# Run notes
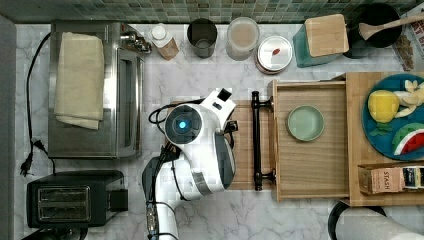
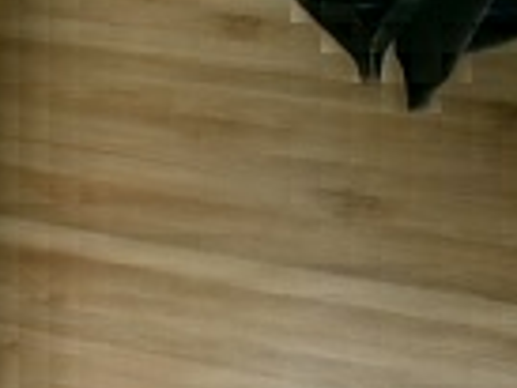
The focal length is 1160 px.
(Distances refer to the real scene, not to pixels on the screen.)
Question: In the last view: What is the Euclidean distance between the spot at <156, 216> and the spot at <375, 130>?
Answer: Approx. 0.063m

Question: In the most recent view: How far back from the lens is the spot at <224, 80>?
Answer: Approx. 0.319m

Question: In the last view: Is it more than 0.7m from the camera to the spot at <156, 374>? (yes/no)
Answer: No

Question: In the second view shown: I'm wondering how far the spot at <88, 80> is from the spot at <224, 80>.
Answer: Approx. 0.038m

